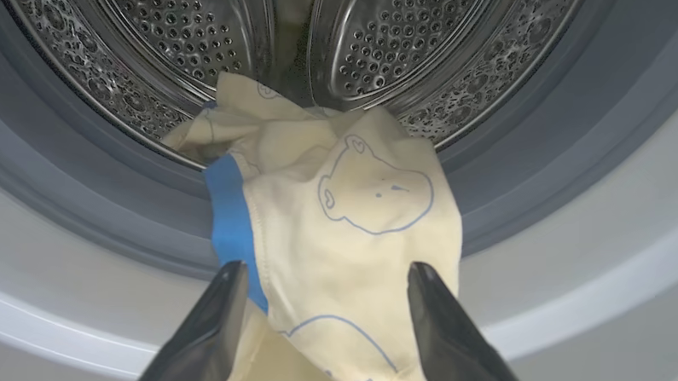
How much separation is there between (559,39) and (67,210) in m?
0.259

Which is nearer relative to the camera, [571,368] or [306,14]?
[571,368]

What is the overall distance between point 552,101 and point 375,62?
333 millimetres

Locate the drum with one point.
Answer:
(158, 1)

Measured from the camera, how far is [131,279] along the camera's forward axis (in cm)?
21.3

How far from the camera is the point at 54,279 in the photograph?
0.207m

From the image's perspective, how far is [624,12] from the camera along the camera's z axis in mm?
191

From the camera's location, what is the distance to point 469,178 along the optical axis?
0.230 meters

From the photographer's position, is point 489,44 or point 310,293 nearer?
point 310,293

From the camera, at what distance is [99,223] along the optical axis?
19.0cm

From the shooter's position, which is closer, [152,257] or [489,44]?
[152,257]

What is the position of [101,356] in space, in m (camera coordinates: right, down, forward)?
(-0.137, 0.096, 0.232)

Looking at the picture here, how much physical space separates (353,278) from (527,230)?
0.322 feet

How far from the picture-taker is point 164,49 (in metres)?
0.486

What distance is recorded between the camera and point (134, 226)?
7.78 inches

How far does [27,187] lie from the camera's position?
0.568ft

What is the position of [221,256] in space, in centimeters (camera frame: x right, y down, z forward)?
(-5.9, 3.3, 20.7)

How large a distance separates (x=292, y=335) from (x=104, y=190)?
0.368 ft

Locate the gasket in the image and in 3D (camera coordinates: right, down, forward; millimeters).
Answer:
[37, 171], at (-128, -8, 173)
